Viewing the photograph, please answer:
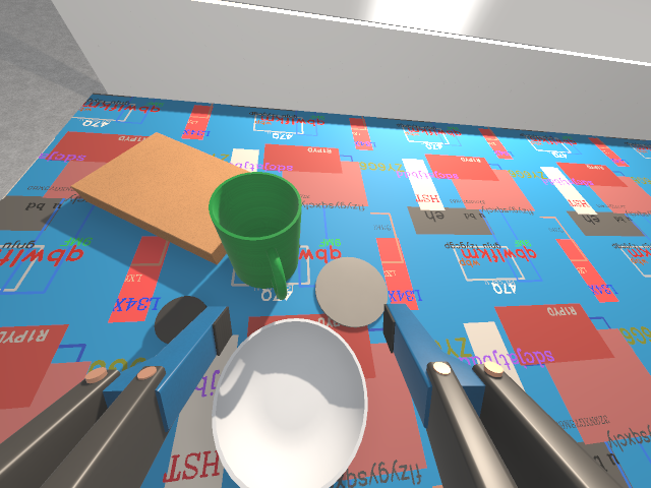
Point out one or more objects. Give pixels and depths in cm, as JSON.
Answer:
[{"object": "cap", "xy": [177, 316], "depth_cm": 25.7}, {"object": "box", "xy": [163, 192], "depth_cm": 32.1}, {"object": "coaster", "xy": [351, 292], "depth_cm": 30.6}, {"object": "mug", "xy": [259, 217], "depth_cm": 30.6}, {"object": "bowl", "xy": [290, 407], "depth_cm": 23.3}]

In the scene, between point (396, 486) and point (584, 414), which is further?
point (584, 414)

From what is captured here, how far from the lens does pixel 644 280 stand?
0.386m

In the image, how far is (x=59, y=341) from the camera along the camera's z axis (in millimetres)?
242

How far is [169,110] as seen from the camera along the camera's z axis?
46.6cm

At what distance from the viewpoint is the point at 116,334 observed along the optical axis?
251 mm

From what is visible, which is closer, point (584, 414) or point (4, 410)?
point (4, 410)

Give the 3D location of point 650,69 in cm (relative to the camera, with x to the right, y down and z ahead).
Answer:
(77.2, -41.4, 56.1)

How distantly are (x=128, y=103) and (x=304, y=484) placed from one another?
0.655m

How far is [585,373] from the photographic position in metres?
0.292

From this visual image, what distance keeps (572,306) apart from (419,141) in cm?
39.1

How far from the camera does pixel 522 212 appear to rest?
0.436 m

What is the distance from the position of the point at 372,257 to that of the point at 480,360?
0.179 meters

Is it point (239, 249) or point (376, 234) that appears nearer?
point (239, 249)

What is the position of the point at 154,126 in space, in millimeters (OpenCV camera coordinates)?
(-315, -216, 435)

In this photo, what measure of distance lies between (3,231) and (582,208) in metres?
0.924

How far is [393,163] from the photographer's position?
18.35 inches

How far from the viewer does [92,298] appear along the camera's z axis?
26.7 cm
